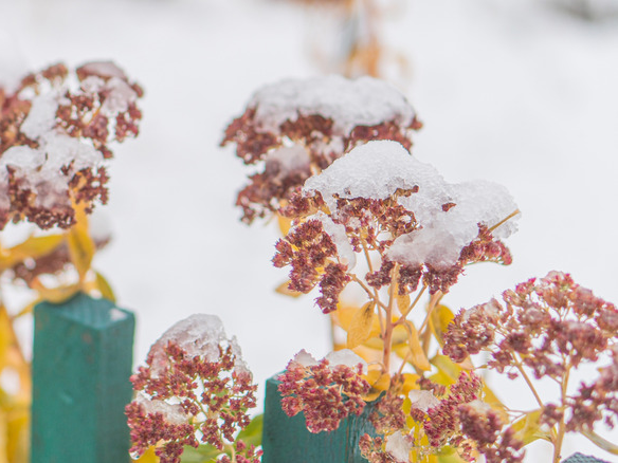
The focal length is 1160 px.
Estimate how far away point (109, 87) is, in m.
0.504
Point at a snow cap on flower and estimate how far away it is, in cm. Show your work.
Pixel: (423, 200)
Opposite edges: (328, 168), (510, 234)
Span in pixels = sqrt((510 - 328)^2 + (234 - 168)^2) = 194 px
True span ≈ 7.0 cm
Distance = focal length * true span / span in pixels = 1160 * 7.0 / 194 = 41.9 cm
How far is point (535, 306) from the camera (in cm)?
39.5
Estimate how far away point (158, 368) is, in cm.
44.7
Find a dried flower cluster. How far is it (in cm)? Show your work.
Pixel: (388, 226)
Opposite edges: (276, 245), (511, 216)
Span in pixels = sqrt((511 - 276)^2 + (245 - 216)^2) = 237 px
True span ≈ 8.5 cm
Distance = focal length * true span / span in pixels = 1160 * 8.5 / 237 = 41.6 cm
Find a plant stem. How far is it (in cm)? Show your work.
Pixel: (388, 321)
Opposite edges: (385, 373), (395, 264)
Span in pixels = sqrt((395 - 385)^2 + (373 - 264)^2) = 109 px
True span ≈ 4.2 cm
Distance = focal length * true span / span in pixels = 1160 * 4.2 / 109 = 44.7 cm
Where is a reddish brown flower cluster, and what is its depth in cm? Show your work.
Pixel: (370, 237)
Opposite edges: (277, 243), (510, 256)
Span in pixels = sqrt((510 - 277)^2 + (256 - 243)^2) = 233 px
True span ≈ 8.4 cm
Distance = focal length * true span / span in pixels = 1160 * 8.4 / 233 = 41.8 cm
